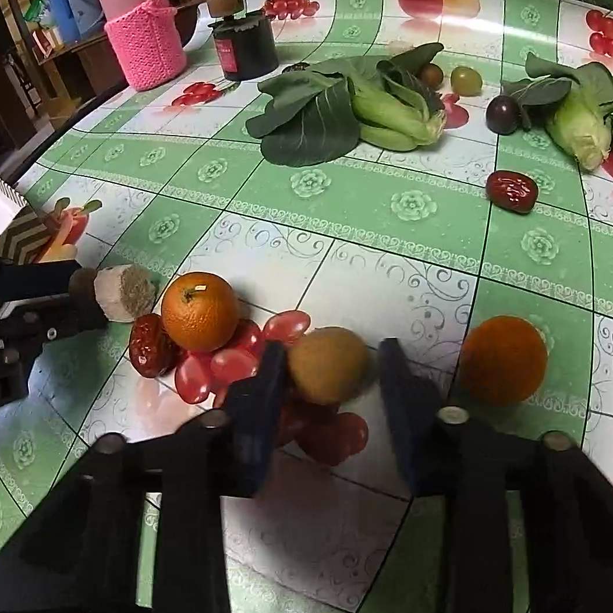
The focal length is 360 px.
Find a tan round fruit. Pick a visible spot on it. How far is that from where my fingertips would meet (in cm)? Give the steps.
Where the fingertips would meet: at (333, 356), depth ≈ 12.9 cm
Tan round fruit: at (328, 362), depth ≈ 10.8 cm
Ahead = object depth - fingertip depth = 10.8 - 12.9 = -2.1 cm
Right of the fingertips ≈ -0.2 cm
Down from the fingertips ≈ -0.4 cm
Straight-line distance = √(ahead² + right² + down²) = √((-2.1)² + (-0.2)² + (-0.4)²) = 2.1 cm
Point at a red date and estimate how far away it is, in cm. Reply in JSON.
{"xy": [510, 190], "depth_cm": 15.7}
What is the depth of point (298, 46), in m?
0.355
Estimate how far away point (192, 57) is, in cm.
39.6
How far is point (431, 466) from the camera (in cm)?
6.6
